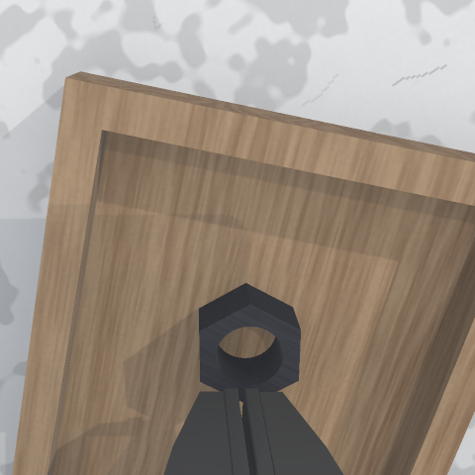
In camera coordinates, the tray located at column 300, row 238 has a depth of 10 cm.
The TCP reaches pixel column 229, row 3 after a tool-frame translation of 0 cm left, 6 cm up and 2 cm forward.
Measured against the claw, pixel column 388, row 474 lies right.
To point right at the tray located at column 300, row 238, the image-frame shift for the gripper is up.
Getting the TCP in line with pixel column 48, row 153 takes 3 cm left and 4 cm up.
Going by the hand-eye camera, the hand must shift toward pixel column 388, row 474 down.
Laterally, the tray located at column 300, row 238 lies away from the gripper tips by 1 cm right.
